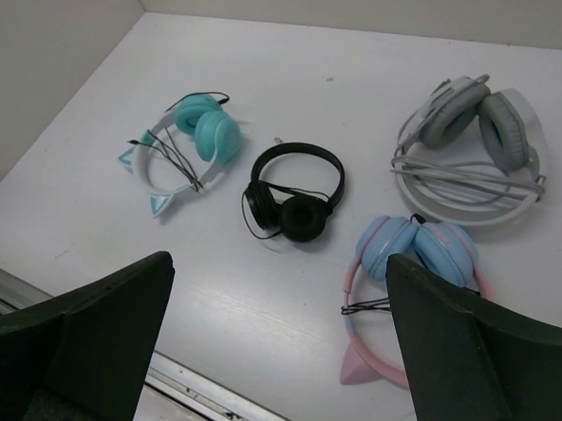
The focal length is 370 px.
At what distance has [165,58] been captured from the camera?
852mm

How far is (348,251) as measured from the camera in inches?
20.69

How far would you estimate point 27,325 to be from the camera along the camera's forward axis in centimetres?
7.6

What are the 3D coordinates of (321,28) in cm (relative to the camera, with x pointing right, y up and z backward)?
(8.5, 38.1, -77.8)

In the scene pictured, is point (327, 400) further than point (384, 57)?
No

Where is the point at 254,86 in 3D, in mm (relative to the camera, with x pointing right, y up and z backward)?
(-51, 244, -738)

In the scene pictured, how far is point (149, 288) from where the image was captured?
0.13 metres

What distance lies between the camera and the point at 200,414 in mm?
468

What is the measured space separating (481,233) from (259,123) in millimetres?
412

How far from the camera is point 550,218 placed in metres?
0.48

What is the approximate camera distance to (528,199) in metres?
0.44

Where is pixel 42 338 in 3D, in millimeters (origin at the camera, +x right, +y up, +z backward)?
(-47, -25, -74)

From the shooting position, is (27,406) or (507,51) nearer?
(27,406)

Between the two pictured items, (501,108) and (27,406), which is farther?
(501,108)

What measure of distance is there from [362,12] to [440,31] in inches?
5.94

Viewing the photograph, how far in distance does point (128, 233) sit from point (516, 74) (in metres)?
0.70

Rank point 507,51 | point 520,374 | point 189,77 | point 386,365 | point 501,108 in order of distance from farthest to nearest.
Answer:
point 189,77 > point 507,51 > point 501,108 > point 386,365 > point 520,374

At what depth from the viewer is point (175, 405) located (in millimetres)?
476

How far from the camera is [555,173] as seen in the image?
509 mm

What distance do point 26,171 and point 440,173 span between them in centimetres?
79.1

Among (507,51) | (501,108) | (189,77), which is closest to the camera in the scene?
(501,108)

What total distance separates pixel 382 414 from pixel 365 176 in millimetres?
329

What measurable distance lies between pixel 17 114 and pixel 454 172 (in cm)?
82.8
